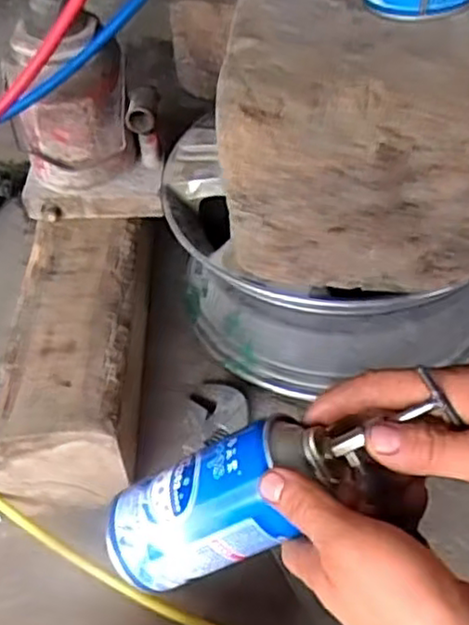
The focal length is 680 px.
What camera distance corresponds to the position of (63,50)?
0.752m

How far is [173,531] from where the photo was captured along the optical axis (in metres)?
0.378

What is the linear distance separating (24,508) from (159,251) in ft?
1.433

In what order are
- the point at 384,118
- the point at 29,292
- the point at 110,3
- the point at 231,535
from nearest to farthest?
the point at 384,118
the point at 231,535
the point at 29,292
the point at 110,3

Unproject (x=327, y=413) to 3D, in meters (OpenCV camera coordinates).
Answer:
(0.051, 0.056, 0.380)

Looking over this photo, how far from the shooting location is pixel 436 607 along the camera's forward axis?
0.914 ft

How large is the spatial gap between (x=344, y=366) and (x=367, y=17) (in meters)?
0.504

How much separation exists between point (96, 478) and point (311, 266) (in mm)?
437

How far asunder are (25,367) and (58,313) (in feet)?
0.268

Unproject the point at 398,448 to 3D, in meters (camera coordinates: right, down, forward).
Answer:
(0.080, 0.066, 0.335)

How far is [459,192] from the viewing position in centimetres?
34.8

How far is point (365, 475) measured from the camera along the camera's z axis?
1.183ft

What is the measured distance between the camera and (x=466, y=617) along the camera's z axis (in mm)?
280

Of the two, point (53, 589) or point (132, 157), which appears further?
point (132, 157)

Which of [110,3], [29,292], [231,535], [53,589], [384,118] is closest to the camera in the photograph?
[384,118]

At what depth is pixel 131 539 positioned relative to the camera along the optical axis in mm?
391

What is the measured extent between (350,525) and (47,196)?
686mm

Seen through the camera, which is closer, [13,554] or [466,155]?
[466,155]

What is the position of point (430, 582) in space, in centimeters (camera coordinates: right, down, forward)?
(8.1, 11.1, 28.4)

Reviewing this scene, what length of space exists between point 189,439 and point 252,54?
1.753 ft

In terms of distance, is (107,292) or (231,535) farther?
(107,292)

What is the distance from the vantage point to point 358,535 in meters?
0.298

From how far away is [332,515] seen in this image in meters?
0.311
